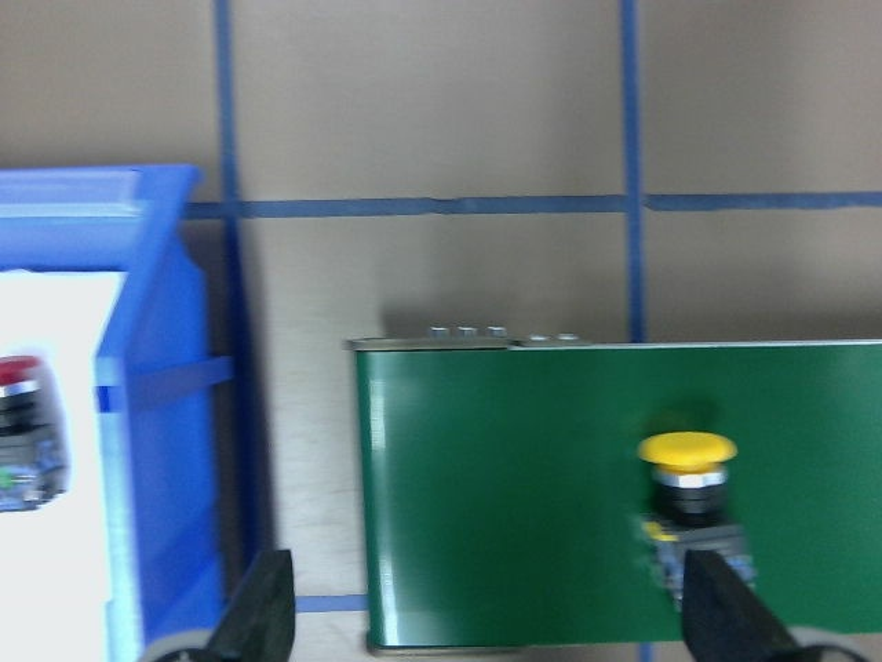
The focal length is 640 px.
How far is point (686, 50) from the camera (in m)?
0.375
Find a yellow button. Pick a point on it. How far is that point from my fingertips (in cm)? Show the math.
Where the fingertips would meet: at (494, 562), depth ≈ 16.0 cm
Yellow button: at (678, 451), depth ≈ 31.1 cm
Forward = object depth - fingertip depth = 31.1 - 16.0 = 15.1 cm
Right of the fingertips ≈ 10.2 cm
Down from the fingertips ≈ 0.0 cm
Total distance = √(forward² + right² + down²) = √(15.1² + 10.2² + 0.0²) = 18.2 cm
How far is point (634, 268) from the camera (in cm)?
38.2
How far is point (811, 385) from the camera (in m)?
0.319
